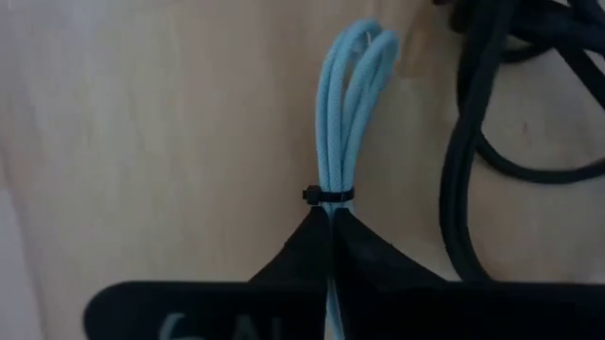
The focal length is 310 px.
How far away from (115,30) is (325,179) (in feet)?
0.34

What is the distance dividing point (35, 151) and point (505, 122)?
19.2 centimetres

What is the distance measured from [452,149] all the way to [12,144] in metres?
0.18

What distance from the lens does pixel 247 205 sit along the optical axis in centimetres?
12.5

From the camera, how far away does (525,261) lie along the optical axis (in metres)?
0.12

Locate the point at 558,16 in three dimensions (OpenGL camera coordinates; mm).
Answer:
(88, 54, -105)

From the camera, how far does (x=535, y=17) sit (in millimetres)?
105

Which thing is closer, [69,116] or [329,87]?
[329,87]

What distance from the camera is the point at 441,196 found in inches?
4.50

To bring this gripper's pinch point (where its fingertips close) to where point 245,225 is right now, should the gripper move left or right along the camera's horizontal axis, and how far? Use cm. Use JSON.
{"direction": "left", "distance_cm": 3.5}

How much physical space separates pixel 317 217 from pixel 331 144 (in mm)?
26

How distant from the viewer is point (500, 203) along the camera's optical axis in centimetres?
11.9

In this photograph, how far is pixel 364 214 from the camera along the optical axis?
0.12 metres

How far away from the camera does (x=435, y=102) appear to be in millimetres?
117

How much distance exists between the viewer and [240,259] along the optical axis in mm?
127

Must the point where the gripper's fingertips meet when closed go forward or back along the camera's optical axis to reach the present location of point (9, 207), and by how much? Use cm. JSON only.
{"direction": "forward", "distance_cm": 2.2}

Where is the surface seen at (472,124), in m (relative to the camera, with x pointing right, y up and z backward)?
(0.059, 0.017, -0.108)

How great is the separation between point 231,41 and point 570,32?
4.80 inches

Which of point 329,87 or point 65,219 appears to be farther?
point 65,219

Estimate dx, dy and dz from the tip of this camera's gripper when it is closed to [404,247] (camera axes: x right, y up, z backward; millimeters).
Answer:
(30, -11, -13)

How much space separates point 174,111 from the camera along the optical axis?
0.12 m

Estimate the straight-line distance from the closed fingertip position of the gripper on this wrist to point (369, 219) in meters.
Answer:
0.02

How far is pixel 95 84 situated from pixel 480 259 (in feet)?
0.56

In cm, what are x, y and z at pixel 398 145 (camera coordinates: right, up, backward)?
(3.6, 1.1, -11.9)
